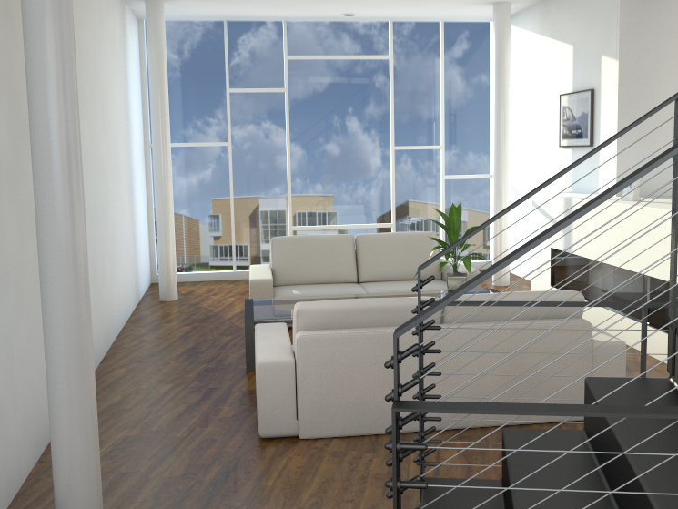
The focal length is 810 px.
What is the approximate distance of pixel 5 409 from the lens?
281 centimetres

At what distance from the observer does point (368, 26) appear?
763cm

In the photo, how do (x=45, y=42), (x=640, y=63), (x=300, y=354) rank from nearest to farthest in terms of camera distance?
(x=45, y=42), (x=300, y=354), (x=640, y=63)

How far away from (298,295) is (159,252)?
64.9 inches

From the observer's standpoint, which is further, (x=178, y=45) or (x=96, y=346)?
(x=178, y=45)

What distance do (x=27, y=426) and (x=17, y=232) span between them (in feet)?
2.41

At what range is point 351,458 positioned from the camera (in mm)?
3151

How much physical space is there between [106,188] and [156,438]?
2246mm

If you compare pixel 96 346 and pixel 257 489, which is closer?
pixel 257 489

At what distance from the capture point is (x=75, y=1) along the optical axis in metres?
4.37

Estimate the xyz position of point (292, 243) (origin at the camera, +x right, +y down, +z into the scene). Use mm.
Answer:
(-346, -81, 6025)

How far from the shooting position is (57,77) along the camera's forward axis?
8.03 ft

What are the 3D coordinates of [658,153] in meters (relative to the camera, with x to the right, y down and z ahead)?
(2.19, -0.69, 5.48)

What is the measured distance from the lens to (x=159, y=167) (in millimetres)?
6501

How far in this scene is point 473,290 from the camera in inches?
203

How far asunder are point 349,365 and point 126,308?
3016mm

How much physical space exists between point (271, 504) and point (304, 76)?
5.47 meters

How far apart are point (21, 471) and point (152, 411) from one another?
34.4 inches

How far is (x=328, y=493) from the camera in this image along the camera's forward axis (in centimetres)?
284

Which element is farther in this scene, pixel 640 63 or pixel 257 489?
pixel 640 63

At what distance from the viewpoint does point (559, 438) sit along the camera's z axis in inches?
93.8

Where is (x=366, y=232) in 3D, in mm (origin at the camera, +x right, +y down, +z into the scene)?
(267, -213, 7868)

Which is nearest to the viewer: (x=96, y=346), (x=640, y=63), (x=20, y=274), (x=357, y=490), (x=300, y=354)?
(x=357, y=490)
